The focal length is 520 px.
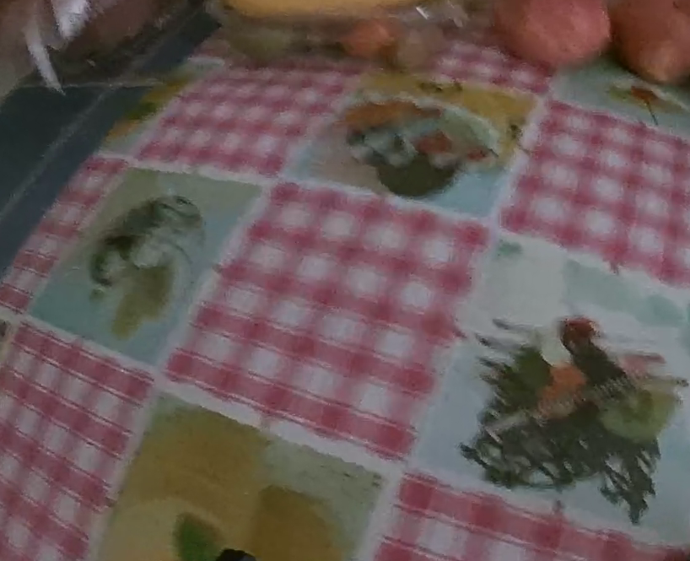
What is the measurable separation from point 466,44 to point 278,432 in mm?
306

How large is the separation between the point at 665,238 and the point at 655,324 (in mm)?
55

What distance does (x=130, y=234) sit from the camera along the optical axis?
29.1 centimetres

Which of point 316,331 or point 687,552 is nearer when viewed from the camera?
point 687,552

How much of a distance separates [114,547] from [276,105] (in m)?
0.270

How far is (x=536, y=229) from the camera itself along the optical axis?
0.244m

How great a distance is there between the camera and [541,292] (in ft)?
0.735

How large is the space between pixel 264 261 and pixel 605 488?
188 millimetres

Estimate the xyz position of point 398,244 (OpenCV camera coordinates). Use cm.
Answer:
(2.5, -1.8, 25.1)

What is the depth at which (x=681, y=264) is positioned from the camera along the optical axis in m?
0.221

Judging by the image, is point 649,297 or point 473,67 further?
point 473,67

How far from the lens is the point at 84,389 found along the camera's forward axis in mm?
237

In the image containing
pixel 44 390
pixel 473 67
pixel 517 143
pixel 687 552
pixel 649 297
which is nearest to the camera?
pixel 687 552

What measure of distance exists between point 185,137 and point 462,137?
179 mm

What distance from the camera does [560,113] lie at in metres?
0.295

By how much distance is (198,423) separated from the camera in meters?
0.215

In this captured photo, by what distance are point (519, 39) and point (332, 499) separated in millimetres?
307

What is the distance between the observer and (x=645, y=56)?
0.302 metres

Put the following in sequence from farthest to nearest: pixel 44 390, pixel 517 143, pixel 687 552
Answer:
1. pixel 517 143
2. pixel 44 390
3. pixel 687 552

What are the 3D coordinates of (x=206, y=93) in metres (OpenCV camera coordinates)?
(-0.107, -0.141, 0.361)

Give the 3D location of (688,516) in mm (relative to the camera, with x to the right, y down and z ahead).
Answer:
(134, 90, 155)

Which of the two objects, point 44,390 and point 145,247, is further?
point 145,247

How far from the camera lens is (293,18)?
326mm
